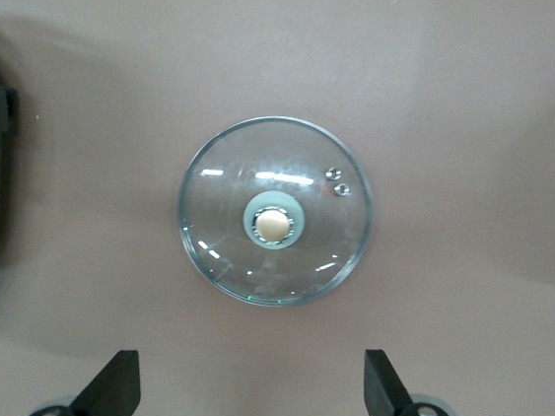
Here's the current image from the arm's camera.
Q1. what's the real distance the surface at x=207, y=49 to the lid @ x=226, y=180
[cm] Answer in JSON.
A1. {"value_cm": 15.2}

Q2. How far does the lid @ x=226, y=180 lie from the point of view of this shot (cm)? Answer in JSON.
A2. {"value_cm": 46.9}

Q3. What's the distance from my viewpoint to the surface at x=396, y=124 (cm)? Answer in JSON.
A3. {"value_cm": 45.1}

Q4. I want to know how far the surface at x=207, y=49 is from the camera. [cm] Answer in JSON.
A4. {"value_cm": 43.9}

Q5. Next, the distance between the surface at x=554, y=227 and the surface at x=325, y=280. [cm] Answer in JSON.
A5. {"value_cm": 29.2}

